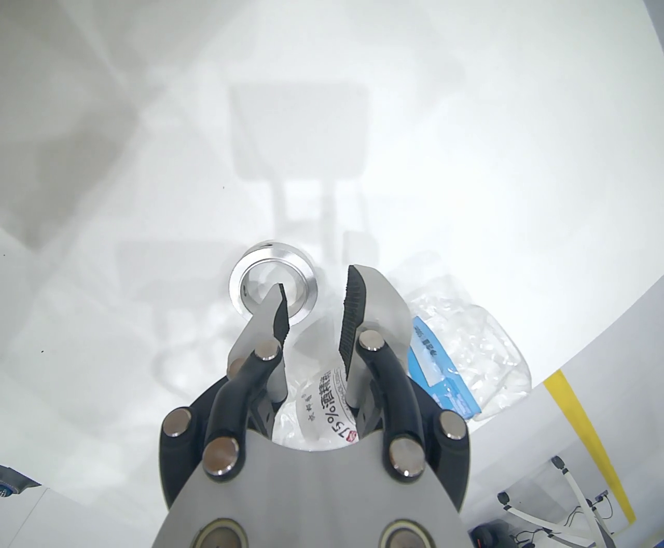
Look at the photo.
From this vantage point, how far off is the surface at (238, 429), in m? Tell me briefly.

Approximately 0.063 metres.

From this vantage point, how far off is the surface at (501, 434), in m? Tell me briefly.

Approximately 1.156 metres.

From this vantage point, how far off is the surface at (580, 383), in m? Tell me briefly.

Approximately 1.125 metres.

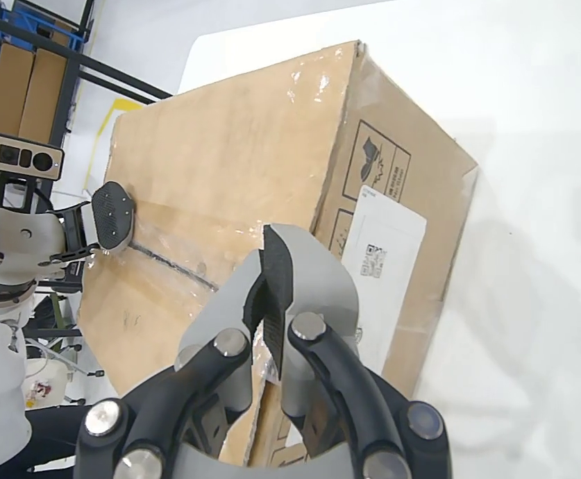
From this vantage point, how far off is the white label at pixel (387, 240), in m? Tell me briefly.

Approximately 0.191 metres.

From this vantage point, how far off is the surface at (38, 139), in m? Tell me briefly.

Approximately 0.737 metres.

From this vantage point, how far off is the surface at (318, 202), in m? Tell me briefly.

Approximately 0.146 metres.

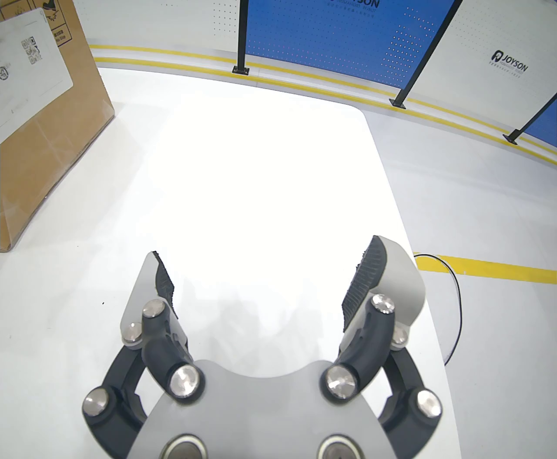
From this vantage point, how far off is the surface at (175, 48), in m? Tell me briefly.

Approximately 1.678 metres.

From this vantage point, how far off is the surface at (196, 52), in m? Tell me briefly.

Approximately 1.707 metres.

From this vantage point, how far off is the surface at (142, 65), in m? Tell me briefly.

Approximately 1.592 metres.

